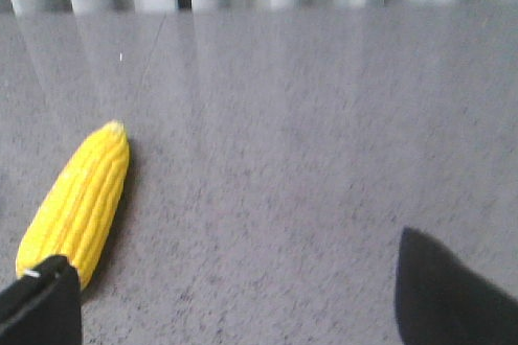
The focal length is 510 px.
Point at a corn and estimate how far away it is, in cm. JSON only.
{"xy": [70, 226], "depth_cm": 34.5}
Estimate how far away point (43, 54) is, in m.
0.64
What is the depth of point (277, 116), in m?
0.51
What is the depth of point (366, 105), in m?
0.52
